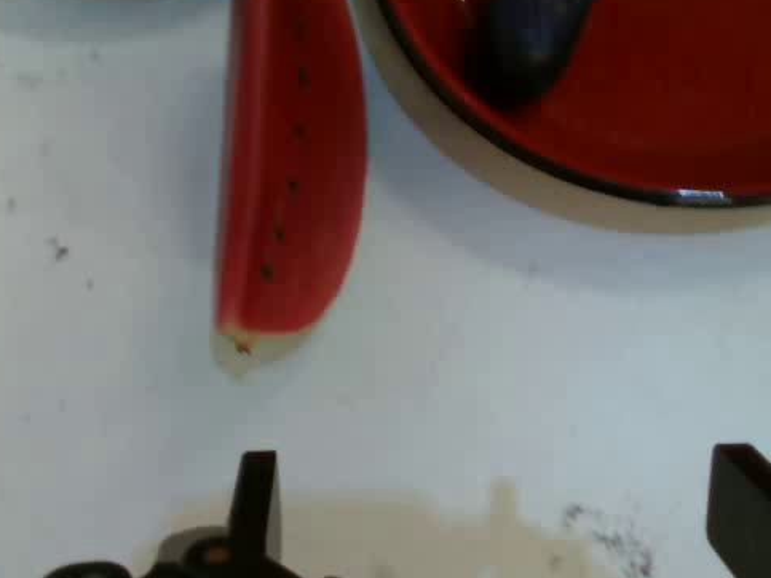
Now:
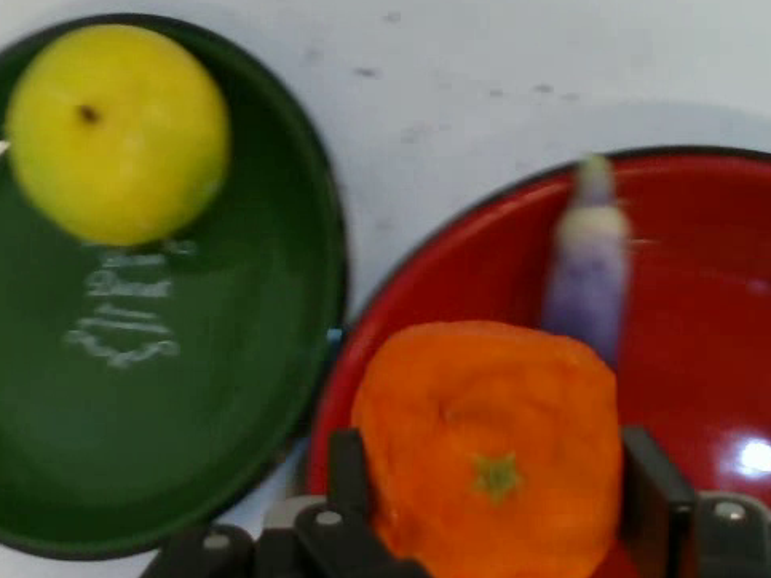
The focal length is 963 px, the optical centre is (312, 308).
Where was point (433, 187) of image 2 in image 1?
out of view
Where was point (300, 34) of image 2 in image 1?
out of view
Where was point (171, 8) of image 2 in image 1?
out of view
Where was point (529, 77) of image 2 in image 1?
out of view
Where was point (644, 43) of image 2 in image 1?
out of view
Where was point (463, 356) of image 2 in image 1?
out of view
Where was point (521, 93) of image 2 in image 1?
out of view
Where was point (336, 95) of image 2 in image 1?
out of view
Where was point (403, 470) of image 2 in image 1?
out of view
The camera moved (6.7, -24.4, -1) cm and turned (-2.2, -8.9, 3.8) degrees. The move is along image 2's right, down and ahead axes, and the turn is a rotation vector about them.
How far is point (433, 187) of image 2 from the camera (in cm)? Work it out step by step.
Same point in image 1: out of view, so can't triangulate
Depth ≈ 38.6 cm
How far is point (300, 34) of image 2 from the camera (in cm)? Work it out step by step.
Same point in image 1: out of view, so can't triangulate
Depth ≈ 41.0 cm
